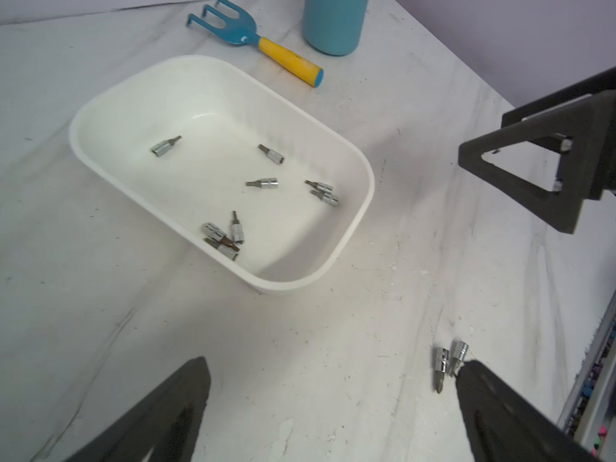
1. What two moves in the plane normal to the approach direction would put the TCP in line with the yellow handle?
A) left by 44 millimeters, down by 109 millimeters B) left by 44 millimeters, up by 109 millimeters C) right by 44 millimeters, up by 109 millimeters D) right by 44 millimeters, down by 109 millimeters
B
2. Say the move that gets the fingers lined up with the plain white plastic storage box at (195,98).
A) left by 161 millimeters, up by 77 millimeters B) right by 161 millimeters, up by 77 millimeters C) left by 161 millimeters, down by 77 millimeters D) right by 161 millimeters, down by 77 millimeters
A
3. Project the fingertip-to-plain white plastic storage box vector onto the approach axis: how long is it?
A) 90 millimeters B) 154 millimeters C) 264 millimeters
C
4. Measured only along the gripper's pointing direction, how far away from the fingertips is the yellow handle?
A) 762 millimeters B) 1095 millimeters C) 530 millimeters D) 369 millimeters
D
